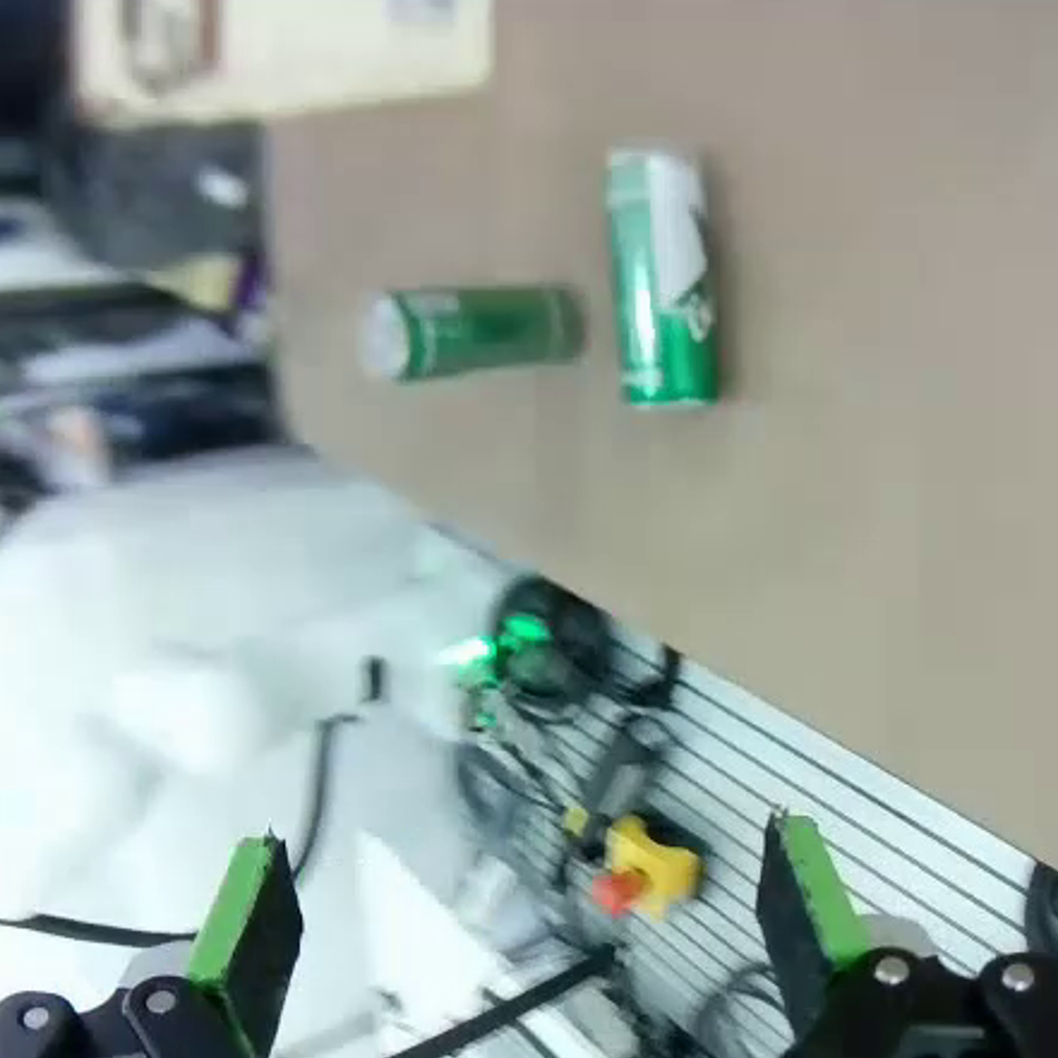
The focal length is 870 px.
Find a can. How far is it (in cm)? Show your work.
Location: (658, 221)
Endpoints: (615, 280), (709, 273)
Size in pixels = √((709 − 615)² + (280 − 273)²) = 94 px
True size ≈ 4.7 cm
Depth = focal length × true size ÷ size in pixels = 870 × 4.7 ÷ 94 = 43.5 cm
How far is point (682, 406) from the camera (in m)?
0.431
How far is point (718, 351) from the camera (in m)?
0.443
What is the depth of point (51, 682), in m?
1.321
